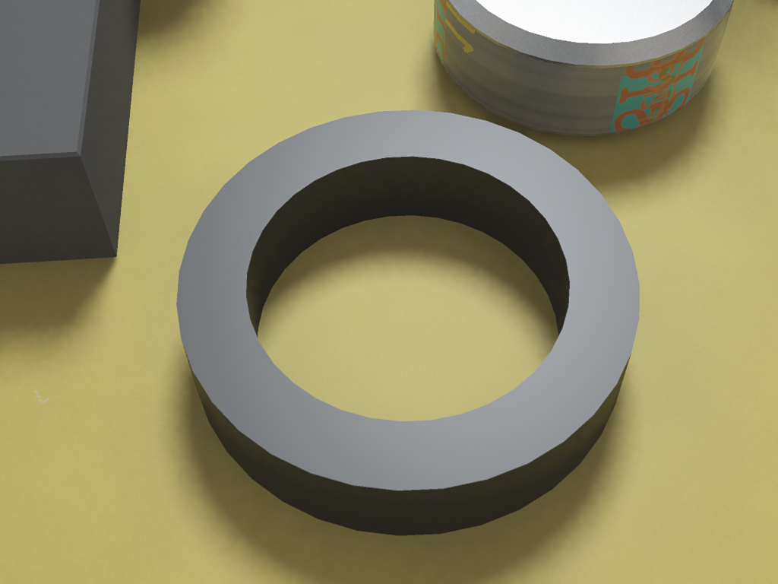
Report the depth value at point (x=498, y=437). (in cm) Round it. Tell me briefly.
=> Roughly 24 cm.
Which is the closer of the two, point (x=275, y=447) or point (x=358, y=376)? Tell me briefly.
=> Point (x=275, y=447).
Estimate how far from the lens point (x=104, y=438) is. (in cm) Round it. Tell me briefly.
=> It's roughly 27 cm from the lens.
